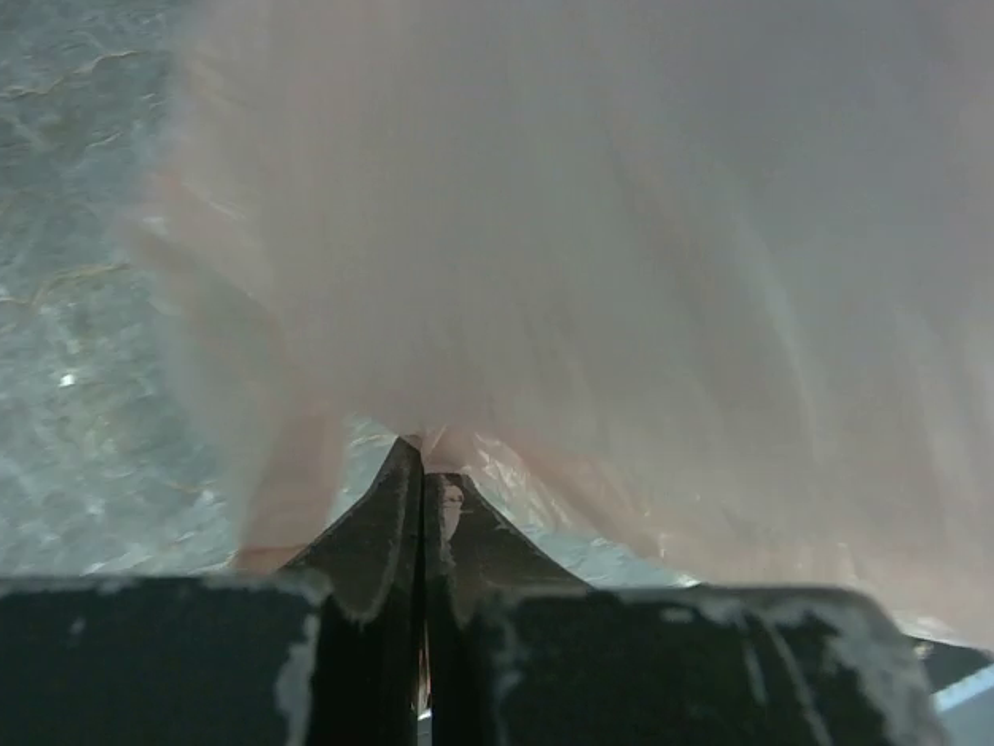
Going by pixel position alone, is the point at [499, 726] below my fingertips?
Yes.
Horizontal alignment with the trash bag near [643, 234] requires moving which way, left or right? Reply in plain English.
In the photo, the trash bag is found to the right of the gripper.
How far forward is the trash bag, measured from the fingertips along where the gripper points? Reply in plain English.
Looking down the gripper's axis, the fingertips are behind the trash bag by 12.1 cm.
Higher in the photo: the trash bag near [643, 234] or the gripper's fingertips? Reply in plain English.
In the photo, the trash bag near [643, 234] appears higher than the gripper's fingertips.
